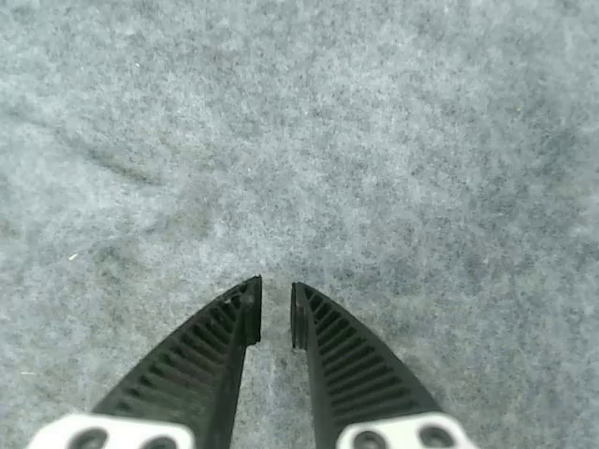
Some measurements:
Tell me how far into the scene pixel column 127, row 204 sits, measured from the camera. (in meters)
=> 0.141 meters.
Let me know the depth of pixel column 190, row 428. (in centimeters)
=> 7.2 centimeters.
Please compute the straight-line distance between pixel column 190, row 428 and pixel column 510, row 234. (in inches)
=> 4.7 inches.
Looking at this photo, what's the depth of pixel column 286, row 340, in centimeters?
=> 13.8 centimeters.
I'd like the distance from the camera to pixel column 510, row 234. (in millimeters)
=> 144 millimeters.
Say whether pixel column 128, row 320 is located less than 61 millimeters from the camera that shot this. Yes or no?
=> No.
